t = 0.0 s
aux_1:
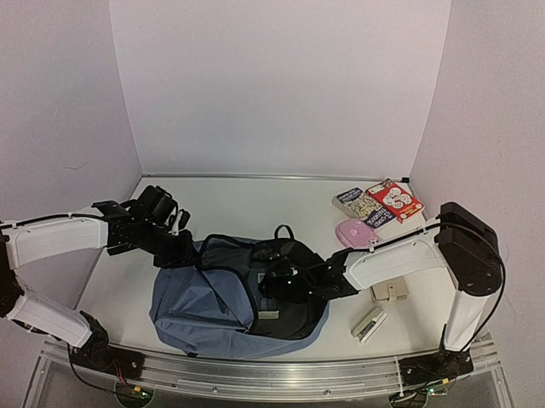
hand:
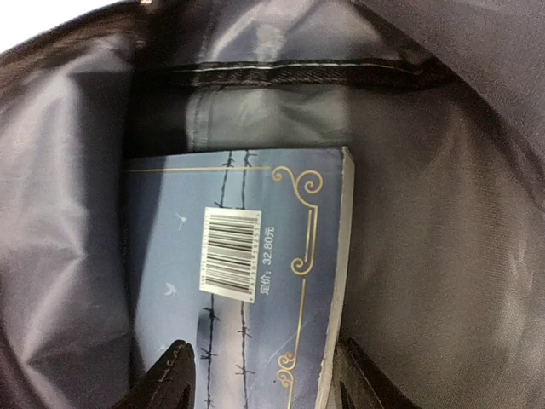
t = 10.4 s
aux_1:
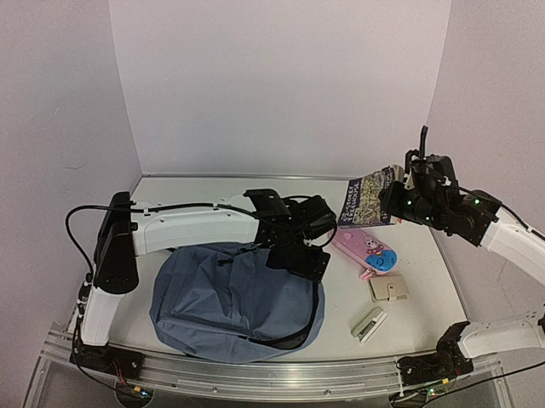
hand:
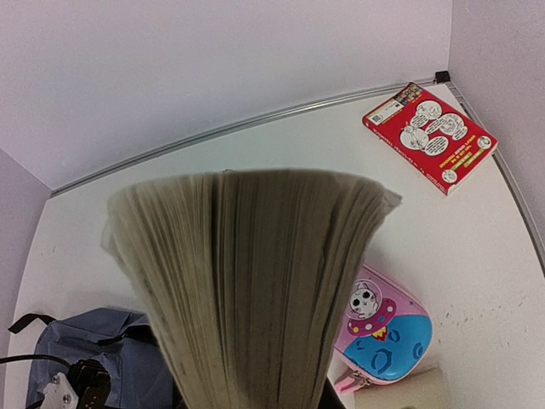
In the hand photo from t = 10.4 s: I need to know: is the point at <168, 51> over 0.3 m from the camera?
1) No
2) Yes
2
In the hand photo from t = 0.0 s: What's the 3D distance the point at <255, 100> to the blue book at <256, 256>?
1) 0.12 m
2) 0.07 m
2
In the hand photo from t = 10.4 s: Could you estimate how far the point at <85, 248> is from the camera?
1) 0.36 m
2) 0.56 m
2
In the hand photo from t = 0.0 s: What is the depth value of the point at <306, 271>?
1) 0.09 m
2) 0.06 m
1
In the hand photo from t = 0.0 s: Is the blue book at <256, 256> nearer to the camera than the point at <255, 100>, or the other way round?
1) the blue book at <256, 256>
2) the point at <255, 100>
1
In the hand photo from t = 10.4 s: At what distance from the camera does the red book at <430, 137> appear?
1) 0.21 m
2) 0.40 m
2
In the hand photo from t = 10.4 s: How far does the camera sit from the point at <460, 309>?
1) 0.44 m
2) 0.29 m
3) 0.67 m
2
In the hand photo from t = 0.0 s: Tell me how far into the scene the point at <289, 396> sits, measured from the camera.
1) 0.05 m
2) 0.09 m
2
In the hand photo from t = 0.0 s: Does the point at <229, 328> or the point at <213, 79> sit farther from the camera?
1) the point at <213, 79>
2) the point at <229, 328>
1
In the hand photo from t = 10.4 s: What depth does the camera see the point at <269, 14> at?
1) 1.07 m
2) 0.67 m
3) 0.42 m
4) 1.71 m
3
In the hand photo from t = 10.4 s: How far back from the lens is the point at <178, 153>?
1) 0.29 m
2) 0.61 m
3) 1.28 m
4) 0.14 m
2
